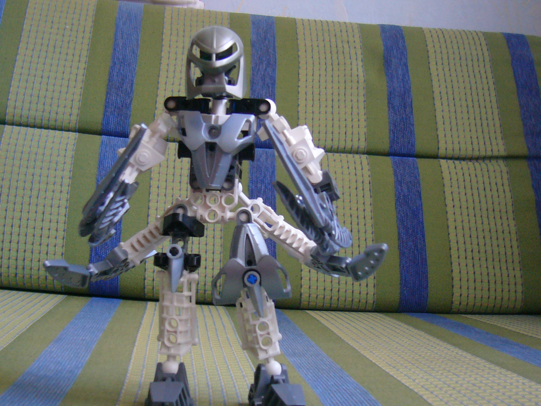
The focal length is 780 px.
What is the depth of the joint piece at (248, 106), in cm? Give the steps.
Edges: (229, 105), (270, 107)
True span ~ 2.1 cm
Span in the image = sqrt((270 - 229)**2 + (107 - 105)**2) = 41 px
Depth = focal length * true span / span in the image = 780 * 2.1 / 41 = 40.0 cm
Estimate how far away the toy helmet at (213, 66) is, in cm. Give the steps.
Edges: (214, 25), (214, 98)
True span ~ 3.6 cm
Span in the image = 98 - 25 = 73 px
Depth = focal length * true span / span in the image = 780 * 3.6 / 73 = 38.5 cm
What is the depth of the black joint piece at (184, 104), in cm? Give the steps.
Edges: (164, 103), (209, 105)
True span ~ 2.3 cm
Span in the image = sqrt((209 - 164)**2 + (105 - 103)**2) = 45 px
Depth = focal length * true span / span in the image = 780 * 2.3 / 45 = 39.9 cm
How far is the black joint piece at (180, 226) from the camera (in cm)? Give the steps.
Edges: (163, 223), (204, 227)
True span ~ 2.1 cm
Span in the image = sqrt((204 - 163)**2 + (227 - 223)**2) = 41 px
Depth = focal length * true span / span in the image = 780 * 2.1 / 41 = 40.0 cm
